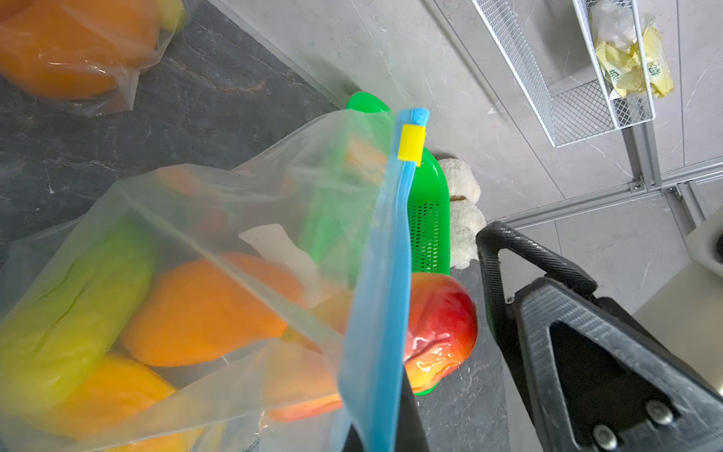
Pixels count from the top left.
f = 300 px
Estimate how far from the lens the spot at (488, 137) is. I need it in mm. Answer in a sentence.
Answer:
From the viewpoint of this photo, the spot at (488, 137) is 625 mm away.
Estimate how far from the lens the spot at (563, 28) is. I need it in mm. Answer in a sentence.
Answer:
From the viewpoint of this photo, the spot at (563, 28) is 411 mm away.
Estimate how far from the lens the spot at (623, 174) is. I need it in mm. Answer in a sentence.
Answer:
From the viewpoint of this photo, the spot at (623, 174) is 682 mm away.
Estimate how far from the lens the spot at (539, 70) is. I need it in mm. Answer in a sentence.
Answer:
From the viewpoint of this photo, the spot at (539, 70) is 449 mm away.
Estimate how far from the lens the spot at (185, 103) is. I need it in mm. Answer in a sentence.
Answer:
From the viewpoint of this photo, the spot at (185, 103) is 357 mm away.
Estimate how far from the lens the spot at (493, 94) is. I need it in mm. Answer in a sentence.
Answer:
From the viewpoint of this photo, the spot at (493, 94) is 527 mm away.
